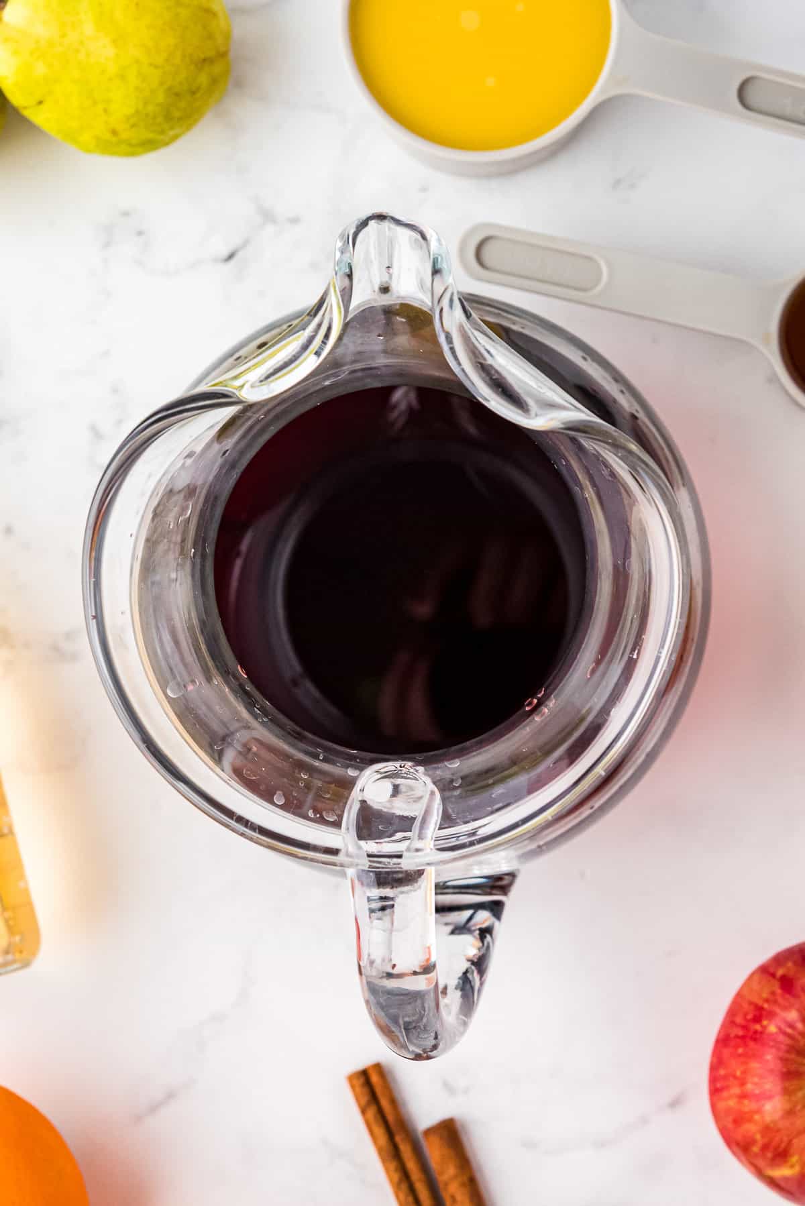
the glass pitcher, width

15.3 cm

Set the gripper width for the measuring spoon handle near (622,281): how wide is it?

1.6 cm

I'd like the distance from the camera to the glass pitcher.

48.5 cm

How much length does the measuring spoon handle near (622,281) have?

9.2 cm

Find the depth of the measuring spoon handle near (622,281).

53.4 cm

